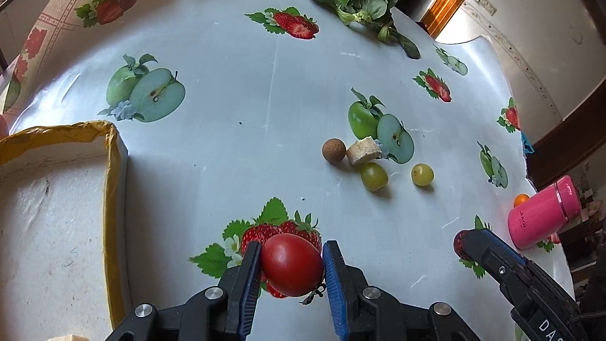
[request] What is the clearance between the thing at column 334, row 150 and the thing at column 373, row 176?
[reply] about 21mm
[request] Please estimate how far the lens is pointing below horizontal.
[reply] about 61 deg
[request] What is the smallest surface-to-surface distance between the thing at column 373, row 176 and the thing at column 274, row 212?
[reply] about 76mm
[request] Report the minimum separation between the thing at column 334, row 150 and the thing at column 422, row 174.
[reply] about 85mm
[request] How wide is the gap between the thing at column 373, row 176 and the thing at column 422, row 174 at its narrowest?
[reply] about 46mm
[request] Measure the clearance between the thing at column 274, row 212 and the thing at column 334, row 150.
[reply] about 55mm
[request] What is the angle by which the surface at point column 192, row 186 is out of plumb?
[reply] about 90 deg
